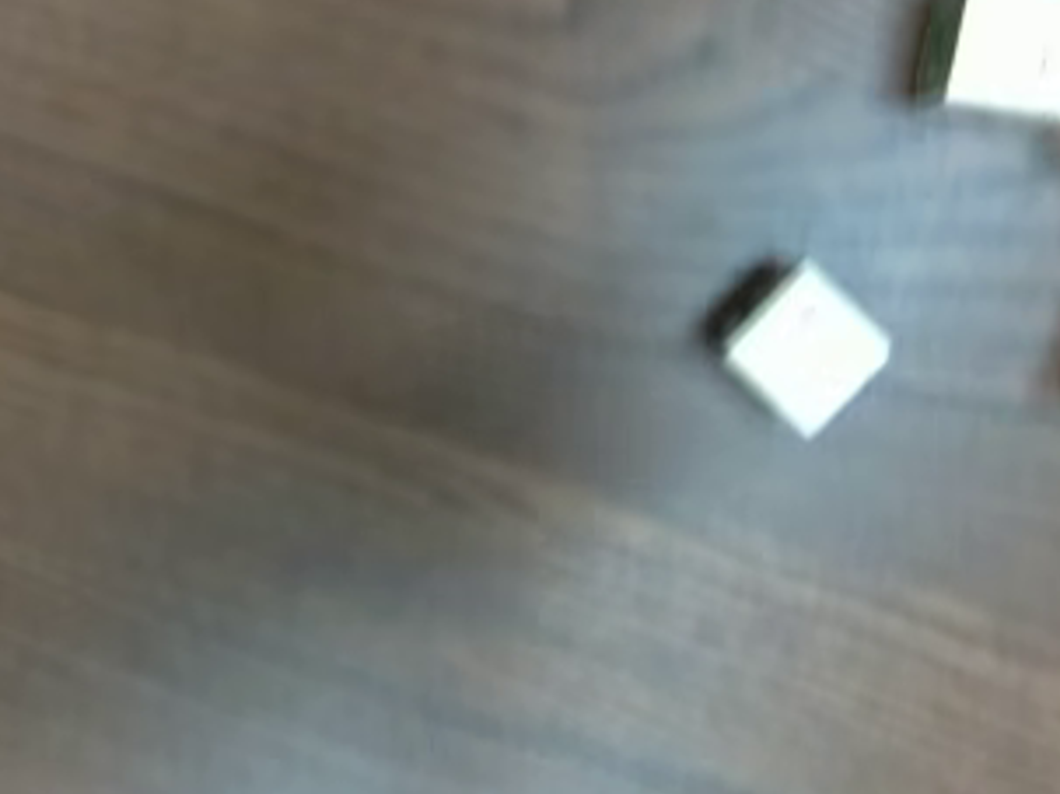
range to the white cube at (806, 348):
276 mm
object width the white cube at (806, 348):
32 mm
